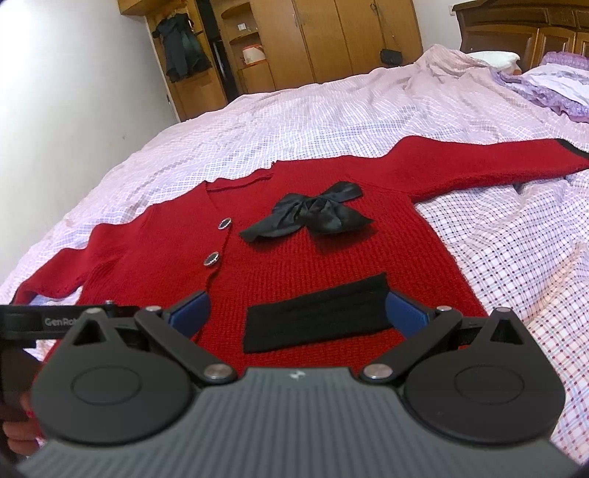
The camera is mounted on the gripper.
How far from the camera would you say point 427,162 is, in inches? 12 in.
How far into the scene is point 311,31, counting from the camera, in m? 2.19 m.
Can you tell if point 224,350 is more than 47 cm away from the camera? No.
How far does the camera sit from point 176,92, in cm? 297 cm.
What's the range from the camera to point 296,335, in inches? 7 in.
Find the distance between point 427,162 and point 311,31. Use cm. 271 cm.
